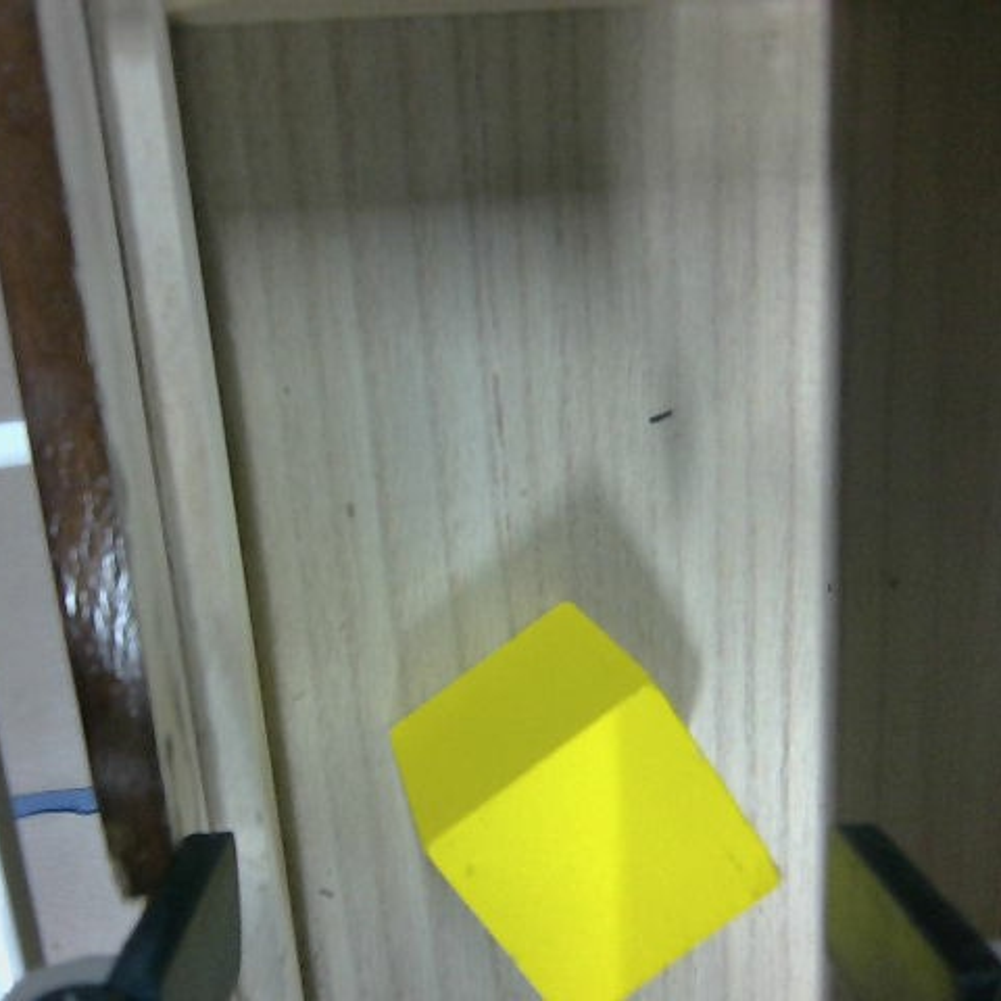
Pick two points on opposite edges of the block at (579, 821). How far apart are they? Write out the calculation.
True span ≈ 6.7 cm
Opposite edges: (470, 672), (678, 956)
Apparent span = √((678 − 470)² + (956 − 672)²) = 352 px
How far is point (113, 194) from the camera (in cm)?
13.9
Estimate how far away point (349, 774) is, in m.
0.210
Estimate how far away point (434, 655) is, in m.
0.209
